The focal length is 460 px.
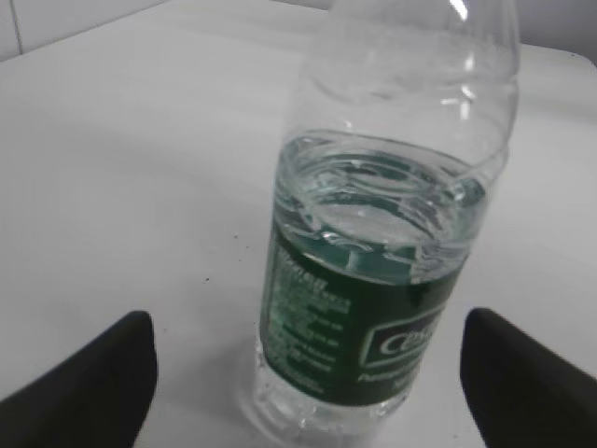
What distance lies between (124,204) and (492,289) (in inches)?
8.39

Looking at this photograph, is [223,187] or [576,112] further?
[576,112]

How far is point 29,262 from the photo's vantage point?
0.23m

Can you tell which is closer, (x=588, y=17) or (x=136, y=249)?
(x=136, y=249)

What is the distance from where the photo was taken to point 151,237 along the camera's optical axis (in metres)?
0.25

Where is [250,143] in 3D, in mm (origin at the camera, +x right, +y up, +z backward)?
(-37, 50, -350)

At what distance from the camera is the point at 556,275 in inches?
10.29

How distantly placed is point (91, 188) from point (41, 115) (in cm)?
11.0

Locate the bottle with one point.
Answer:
[383, 281]

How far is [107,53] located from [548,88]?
452 mm

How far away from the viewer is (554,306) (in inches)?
9.54

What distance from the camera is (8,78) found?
39.1 cm

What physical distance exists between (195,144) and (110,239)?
11.5 cm

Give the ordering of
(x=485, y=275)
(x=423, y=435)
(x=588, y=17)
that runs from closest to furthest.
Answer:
(x=423, y=435) < (x=485, y=275) < (x=588, y=17)

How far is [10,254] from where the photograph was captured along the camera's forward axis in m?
0.23

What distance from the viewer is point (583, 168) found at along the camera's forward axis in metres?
0.36

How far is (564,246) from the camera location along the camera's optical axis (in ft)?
0.93

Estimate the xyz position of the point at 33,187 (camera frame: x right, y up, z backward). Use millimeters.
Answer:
(-160, 13, -279)
